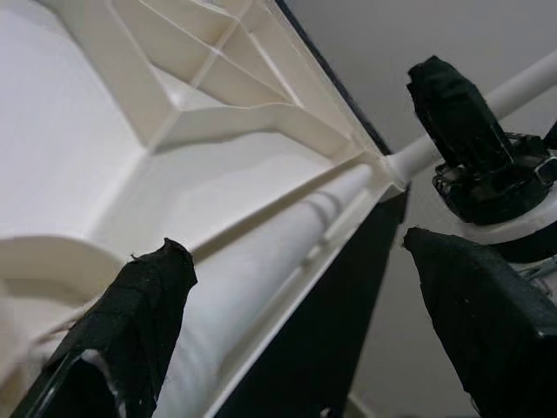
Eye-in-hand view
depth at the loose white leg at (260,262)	6.6 in.
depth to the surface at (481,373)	2.7 in.
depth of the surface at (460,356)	3.0 in.
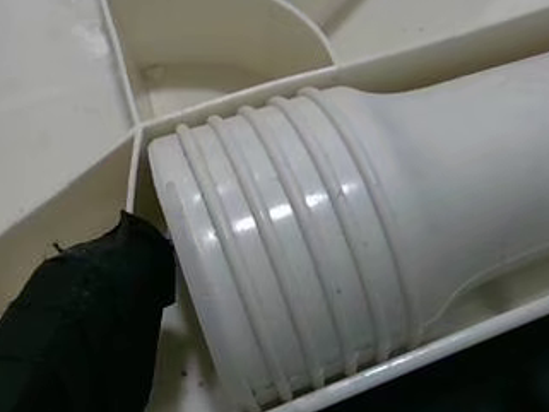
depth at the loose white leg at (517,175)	4.1 in.
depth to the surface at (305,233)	3.8 in.
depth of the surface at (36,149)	6.3 in.
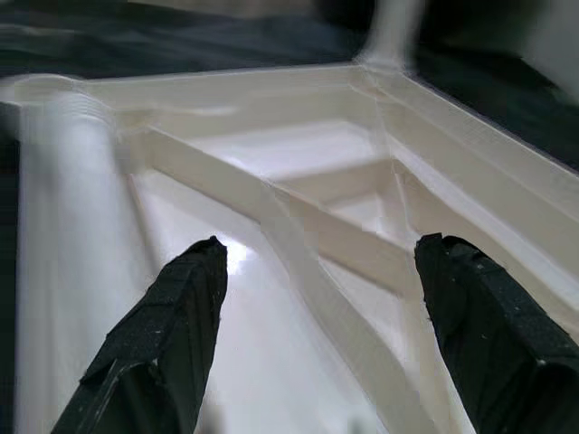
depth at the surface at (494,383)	2.7 in.
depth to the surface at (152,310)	2.7 in.
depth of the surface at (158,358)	2.4 in.
